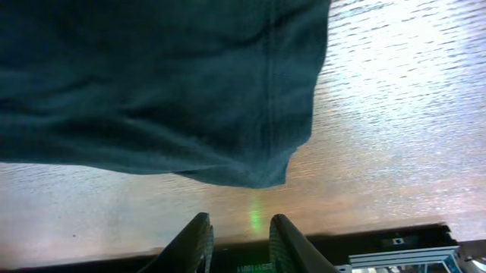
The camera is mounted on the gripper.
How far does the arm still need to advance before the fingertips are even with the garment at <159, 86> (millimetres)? 45 millimetres or so.
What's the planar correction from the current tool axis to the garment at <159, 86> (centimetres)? It's 3.9 centimetres left and 4.3 centimetres up in the gripper's frame.
